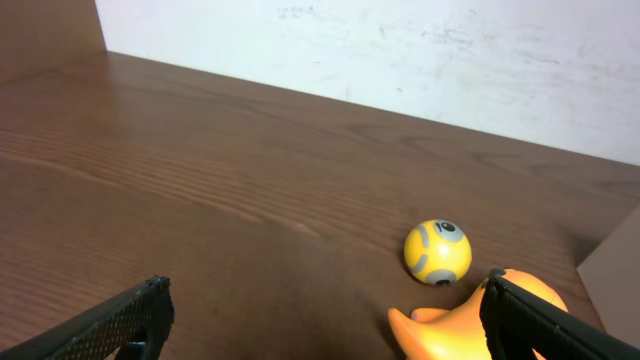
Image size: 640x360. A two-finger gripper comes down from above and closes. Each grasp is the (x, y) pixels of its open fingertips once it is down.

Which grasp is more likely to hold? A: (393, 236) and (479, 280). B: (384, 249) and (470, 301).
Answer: A

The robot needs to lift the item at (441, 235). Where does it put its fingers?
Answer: [[395, 235], [477, 280]]

